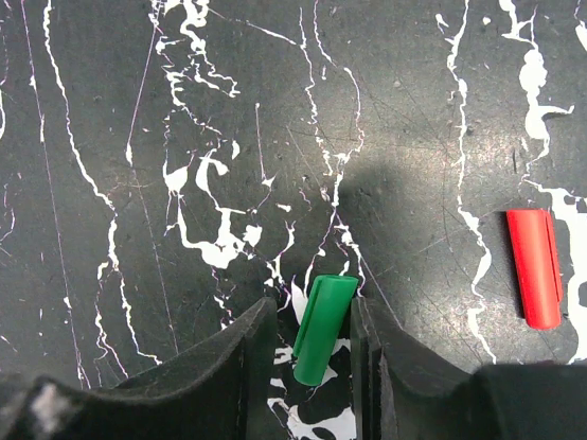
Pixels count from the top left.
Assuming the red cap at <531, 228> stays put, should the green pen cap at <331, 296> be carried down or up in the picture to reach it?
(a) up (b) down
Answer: a
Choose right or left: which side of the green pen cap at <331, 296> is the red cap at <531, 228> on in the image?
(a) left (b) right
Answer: b
